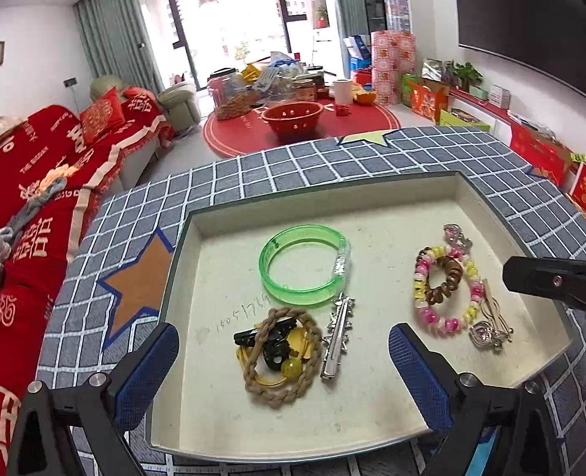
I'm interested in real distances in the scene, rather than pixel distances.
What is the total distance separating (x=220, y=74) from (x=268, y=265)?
1193 millimetres

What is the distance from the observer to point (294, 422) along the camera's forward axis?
125mm

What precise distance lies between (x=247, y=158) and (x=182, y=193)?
0.112 m

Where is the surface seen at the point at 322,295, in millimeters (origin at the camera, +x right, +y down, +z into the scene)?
(21, 40, 179)

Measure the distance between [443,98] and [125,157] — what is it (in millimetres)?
2324

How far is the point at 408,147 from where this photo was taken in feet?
1.148

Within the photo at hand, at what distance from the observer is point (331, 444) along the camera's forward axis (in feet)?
0.369

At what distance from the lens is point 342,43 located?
247.8cm

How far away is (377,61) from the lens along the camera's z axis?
191.6 centimetres

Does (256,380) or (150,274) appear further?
(150,274)

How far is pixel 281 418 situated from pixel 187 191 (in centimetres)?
31.4

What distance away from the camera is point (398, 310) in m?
0.170

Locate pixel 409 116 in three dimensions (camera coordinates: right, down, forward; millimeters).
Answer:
(1008, -1060, 1903)

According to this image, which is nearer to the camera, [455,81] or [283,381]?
[283,381]

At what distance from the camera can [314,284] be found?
19.7 centimetres

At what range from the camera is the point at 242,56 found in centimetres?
351.4

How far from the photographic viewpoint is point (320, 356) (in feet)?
0.498

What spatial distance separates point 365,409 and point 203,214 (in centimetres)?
21.6

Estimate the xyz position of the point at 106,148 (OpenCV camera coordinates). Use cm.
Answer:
(-103.0, -51.6, 110.9)

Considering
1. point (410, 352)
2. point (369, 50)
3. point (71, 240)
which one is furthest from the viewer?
point (369, 50)

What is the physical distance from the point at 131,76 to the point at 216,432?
3.431 metres

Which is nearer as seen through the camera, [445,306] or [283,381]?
[283,381]

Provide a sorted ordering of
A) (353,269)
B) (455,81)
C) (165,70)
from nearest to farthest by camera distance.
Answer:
(353,269)
(455,81)
(165,70)
